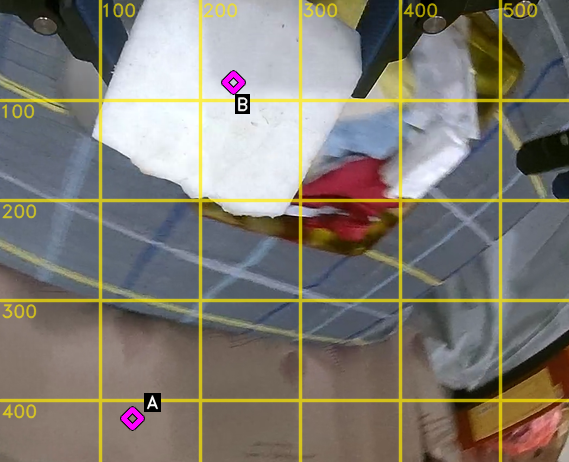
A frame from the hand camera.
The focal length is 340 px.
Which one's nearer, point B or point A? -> point B
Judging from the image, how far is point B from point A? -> around 40.5 cm
